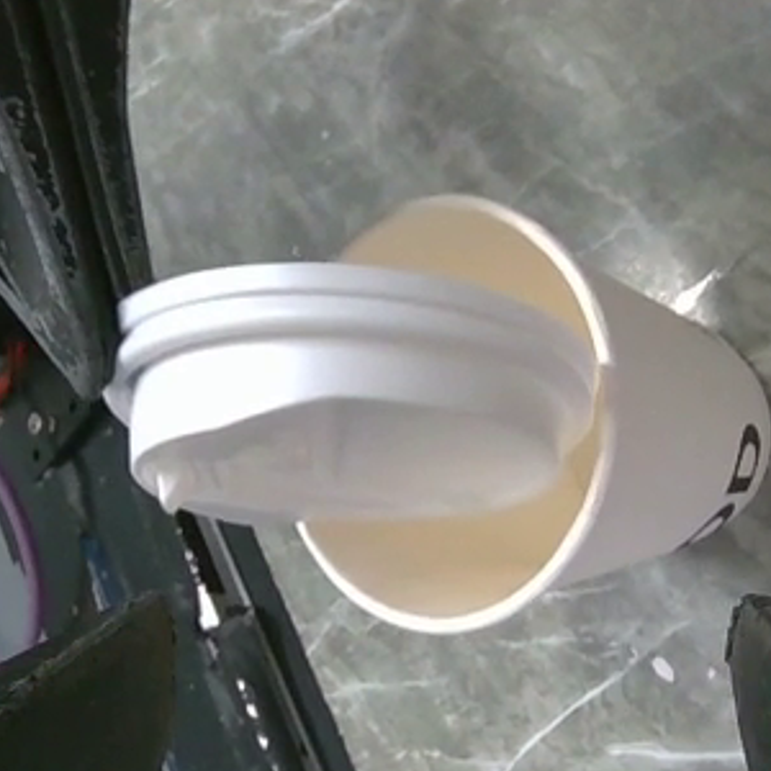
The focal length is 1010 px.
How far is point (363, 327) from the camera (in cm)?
14.9
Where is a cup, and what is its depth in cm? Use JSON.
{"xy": [666, 463], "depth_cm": 20.8}
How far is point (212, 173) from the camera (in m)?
0.424
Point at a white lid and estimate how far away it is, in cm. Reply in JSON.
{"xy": [283, 391], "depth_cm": 15.0}
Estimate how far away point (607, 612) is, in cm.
30.8
